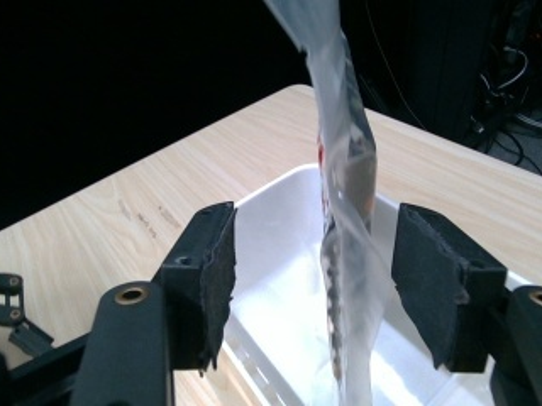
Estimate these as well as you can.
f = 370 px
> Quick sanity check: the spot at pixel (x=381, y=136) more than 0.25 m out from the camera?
yes
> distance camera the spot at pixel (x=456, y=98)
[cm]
about 124.0 cm
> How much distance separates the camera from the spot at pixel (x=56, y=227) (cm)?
about 44.1 cm
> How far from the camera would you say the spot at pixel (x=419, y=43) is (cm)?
about 123.0 cm
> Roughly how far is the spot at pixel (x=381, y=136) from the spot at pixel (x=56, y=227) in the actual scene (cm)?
about 41.6 cm
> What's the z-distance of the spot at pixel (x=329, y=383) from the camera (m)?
about 0.259 m
